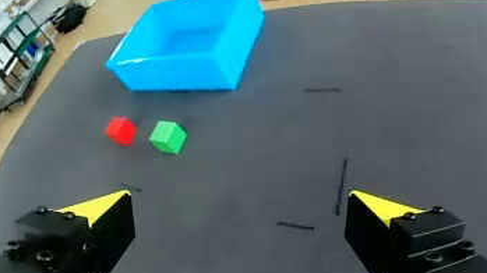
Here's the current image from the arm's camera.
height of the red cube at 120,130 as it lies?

28 mm

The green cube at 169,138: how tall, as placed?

27 mm

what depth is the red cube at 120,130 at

404 mm

